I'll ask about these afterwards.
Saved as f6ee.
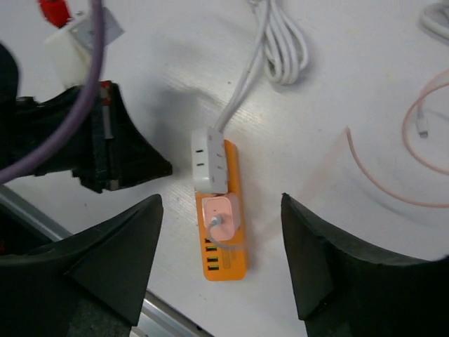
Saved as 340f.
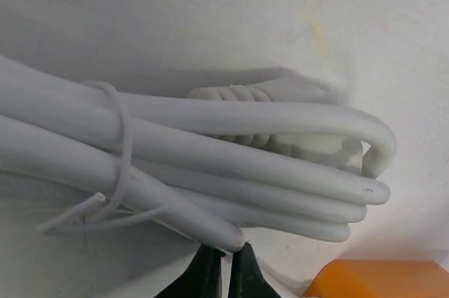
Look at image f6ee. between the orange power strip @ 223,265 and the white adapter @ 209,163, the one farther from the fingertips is the orange power strip.
